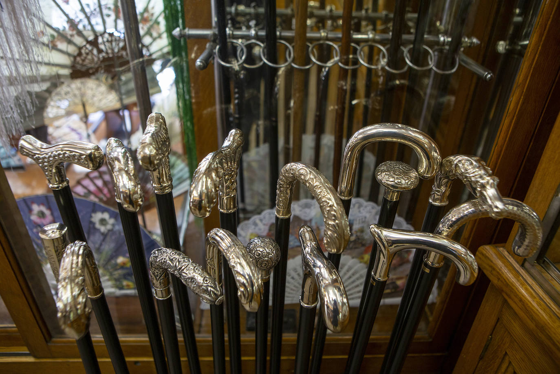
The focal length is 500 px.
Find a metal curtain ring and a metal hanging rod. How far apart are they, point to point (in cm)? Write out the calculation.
Metal curtain ring: pixel (287, 55), depth ~ 87.3 cm
Metal hanging rod: pixel (316, 36), depth ~ 85.4 cm
Offset in the image plane ~ 5.6 cm
Depth offset = 87.3 - 85.4 = 1.9 cm
Total distance = sqrt(offset in the image plane**2 + depth offset**2) = sqrt(5.6**2 + 1.9**2) = 5.9 cm
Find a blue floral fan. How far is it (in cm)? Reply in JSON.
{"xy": [95, 235], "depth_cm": 94.0}
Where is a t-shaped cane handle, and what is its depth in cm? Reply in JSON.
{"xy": [322, 283], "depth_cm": 54.9}
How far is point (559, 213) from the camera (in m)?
0.63
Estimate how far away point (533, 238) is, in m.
0.55
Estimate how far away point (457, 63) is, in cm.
86.4
